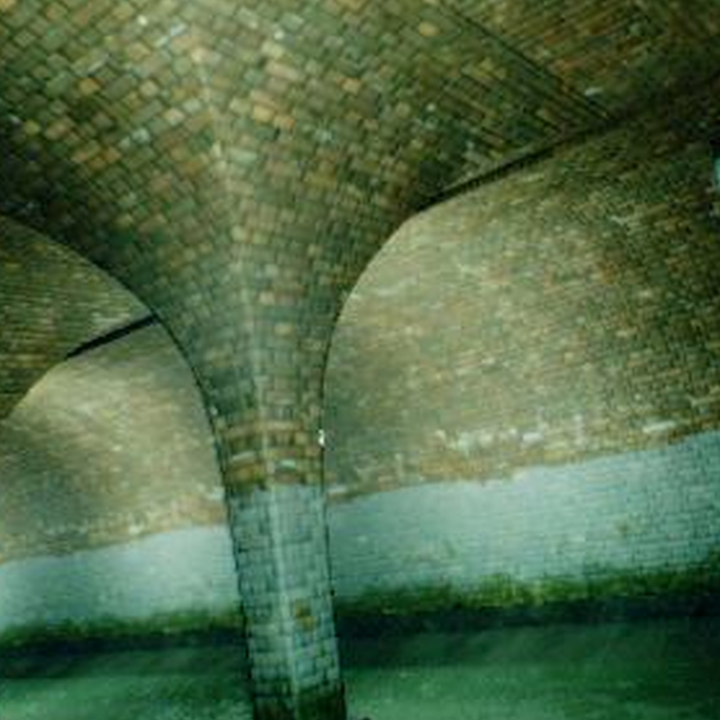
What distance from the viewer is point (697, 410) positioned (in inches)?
333

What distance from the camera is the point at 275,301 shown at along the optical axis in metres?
5.68

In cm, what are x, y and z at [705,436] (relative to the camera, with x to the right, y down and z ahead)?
(374, 83, 839)

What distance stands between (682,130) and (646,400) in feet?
11.0

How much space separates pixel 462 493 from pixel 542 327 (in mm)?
2527

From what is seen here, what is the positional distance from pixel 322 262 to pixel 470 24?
6.08 ft

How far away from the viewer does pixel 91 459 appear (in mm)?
15819

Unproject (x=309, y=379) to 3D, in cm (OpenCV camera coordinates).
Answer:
(-30, 14, 592)

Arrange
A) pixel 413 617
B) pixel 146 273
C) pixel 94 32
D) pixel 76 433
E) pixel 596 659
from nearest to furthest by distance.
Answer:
pixel 94 32 < pixel 146 273 < pixel 596 659 < pixel 413 617 < pixel 76 433

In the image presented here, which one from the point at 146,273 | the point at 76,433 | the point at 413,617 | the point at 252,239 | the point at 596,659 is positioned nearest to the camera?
the point at 252,239

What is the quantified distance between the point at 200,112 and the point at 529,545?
6853 millimetres

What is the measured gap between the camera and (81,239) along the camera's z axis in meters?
6.07

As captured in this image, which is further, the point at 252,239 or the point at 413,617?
the point at 413,617

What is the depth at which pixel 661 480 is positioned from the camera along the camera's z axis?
8.72 metres

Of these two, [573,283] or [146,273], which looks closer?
[146,273]

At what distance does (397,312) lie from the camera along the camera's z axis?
1028cm

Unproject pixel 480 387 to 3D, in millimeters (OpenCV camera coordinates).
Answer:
(1573, 352, 10287)

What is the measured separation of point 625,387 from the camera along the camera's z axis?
9.01m

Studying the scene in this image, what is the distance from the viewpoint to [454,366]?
34.2ft

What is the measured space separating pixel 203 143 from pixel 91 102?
66 centimetres

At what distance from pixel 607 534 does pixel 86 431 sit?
9.65 metres

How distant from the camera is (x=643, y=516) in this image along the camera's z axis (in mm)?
8858

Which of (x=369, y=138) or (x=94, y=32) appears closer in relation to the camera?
(x=94, y=32)
